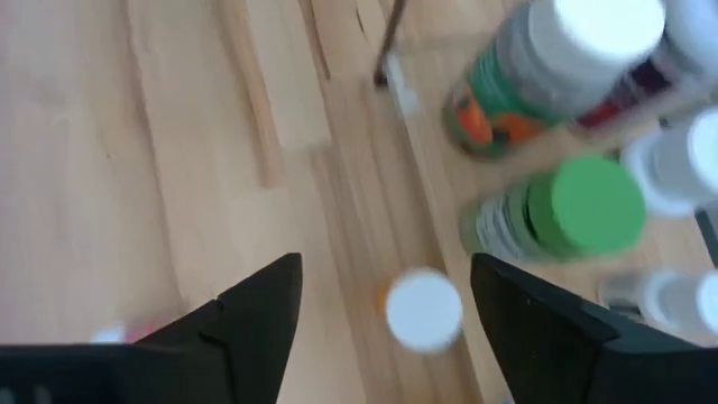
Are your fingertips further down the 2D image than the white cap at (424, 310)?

No

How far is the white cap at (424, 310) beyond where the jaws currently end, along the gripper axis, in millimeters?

About 79 mm

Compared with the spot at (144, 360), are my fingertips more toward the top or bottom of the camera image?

Top

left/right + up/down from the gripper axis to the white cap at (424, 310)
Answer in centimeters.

Right by 3 cm, down by 7 cm

